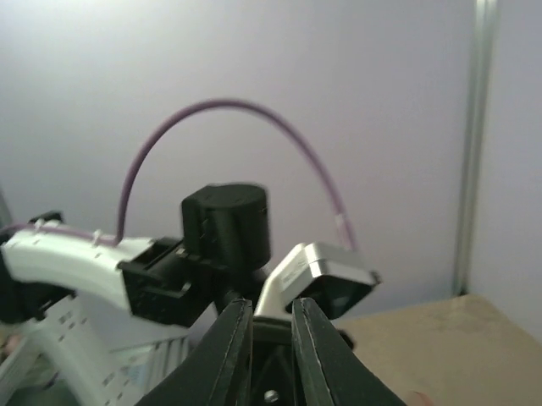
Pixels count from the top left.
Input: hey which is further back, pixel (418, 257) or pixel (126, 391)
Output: Pixel (418, 257)
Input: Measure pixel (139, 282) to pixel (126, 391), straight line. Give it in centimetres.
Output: 27.4 cm
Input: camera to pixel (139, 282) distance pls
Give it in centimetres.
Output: 30.0 cm
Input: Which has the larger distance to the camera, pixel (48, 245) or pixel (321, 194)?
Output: Pixel (321, 194)
